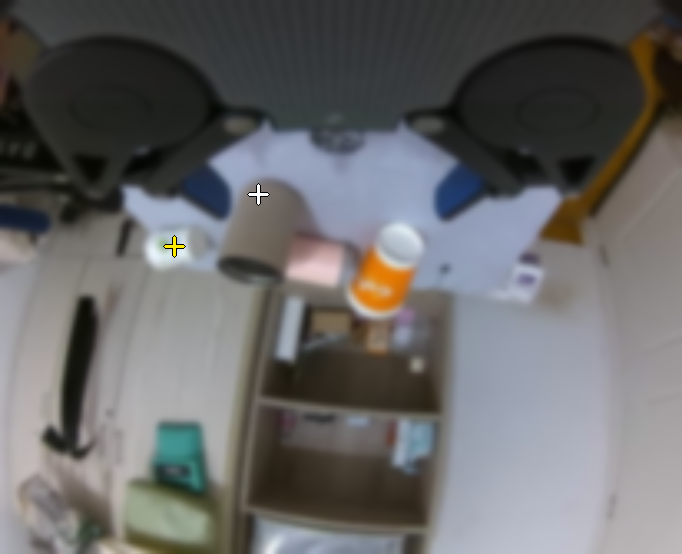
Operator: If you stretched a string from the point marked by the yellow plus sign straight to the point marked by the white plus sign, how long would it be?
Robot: 20 cm
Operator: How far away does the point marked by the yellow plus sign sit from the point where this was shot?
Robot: 44 cm
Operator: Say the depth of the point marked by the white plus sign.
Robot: 34 cm
